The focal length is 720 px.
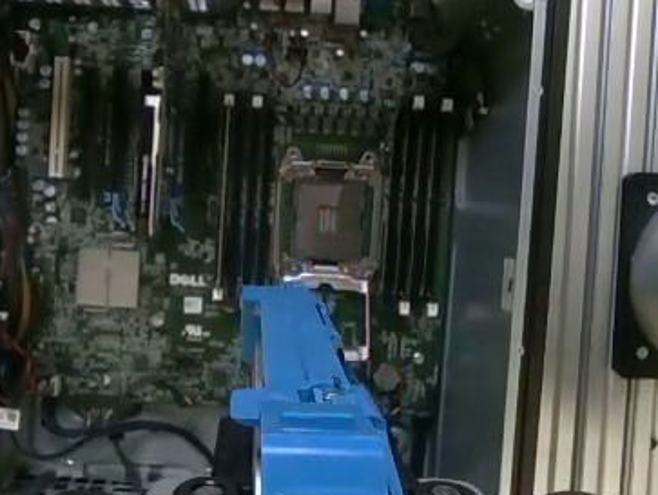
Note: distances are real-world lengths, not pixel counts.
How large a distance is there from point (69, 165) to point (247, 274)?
0.498ft

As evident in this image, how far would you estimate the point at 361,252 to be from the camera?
0.534m

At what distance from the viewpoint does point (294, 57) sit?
1.699 feet

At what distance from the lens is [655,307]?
1.874 ft

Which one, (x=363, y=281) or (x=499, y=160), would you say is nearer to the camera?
(x=499, y=160)

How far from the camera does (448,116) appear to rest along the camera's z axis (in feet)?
1.758

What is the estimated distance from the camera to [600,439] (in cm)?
60.2

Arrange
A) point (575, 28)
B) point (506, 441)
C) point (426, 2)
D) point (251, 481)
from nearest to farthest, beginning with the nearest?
1. point (251, 481)
2. point (506, 441)
3. point (426, 2)
4. point (575, 28)

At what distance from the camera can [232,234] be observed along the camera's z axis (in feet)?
1.716

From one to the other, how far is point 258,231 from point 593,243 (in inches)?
10.52

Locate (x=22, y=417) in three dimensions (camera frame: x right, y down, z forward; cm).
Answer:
(-22.1, 12.3, 49.9)

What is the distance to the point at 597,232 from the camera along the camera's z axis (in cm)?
59.1

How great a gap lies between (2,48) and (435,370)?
38.9cm

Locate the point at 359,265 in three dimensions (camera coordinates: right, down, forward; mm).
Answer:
(21, 13, 534)

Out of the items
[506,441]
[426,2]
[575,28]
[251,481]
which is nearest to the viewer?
[251,481]

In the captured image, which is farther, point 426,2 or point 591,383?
point 591,383

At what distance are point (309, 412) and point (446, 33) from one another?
0.446 meters

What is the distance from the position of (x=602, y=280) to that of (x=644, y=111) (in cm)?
13.6

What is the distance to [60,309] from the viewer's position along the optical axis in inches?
20.18

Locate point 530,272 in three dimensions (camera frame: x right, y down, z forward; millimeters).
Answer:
(109, 14, 410)

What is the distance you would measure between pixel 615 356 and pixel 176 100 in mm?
394

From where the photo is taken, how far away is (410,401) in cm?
55.1
